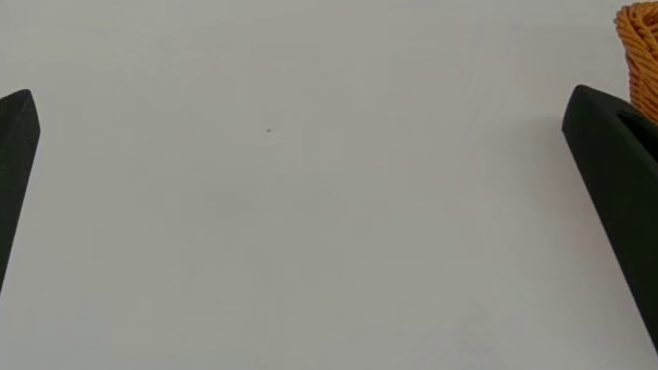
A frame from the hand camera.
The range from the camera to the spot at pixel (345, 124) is 45.8 cm.
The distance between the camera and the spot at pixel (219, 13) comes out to 53.5 cm.
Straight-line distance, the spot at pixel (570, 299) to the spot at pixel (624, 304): 2.8 cm.
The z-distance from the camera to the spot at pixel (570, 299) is 37.8 cm.
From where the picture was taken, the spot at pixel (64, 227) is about 36.3 cm away.
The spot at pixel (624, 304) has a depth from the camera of 38.1 cm.
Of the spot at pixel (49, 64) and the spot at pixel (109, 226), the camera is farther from the spot at pixel (49, 64).
